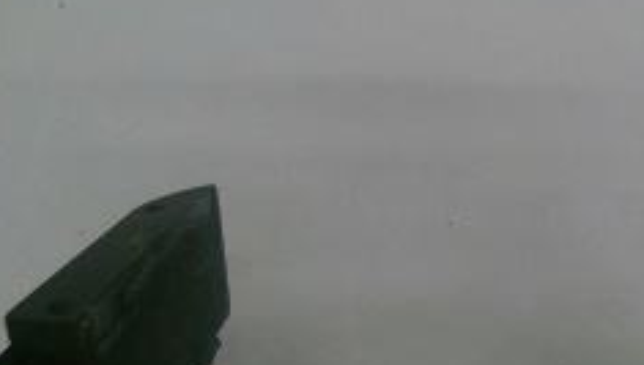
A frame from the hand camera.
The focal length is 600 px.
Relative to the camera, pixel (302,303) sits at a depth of 12cm.
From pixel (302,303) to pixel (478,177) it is 5cm.
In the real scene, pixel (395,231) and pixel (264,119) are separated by 4cm, point to point.
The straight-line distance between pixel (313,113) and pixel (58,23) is 8cm.
